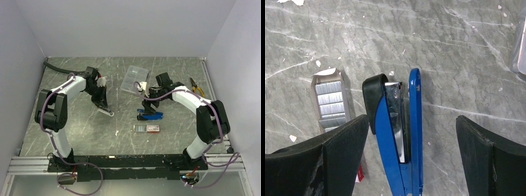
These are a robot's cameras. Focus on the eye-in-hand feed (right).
Along the gripper's pointing direction, the tray near 330,102 lies ahead of the fingertips by five centimetres.
Straight-line range from the fingertips to the blue stapler near 391,122: six centimetres.
Compared with the fingertips, the tray near 330,102 sits off to the side by ten centimetres to the left.
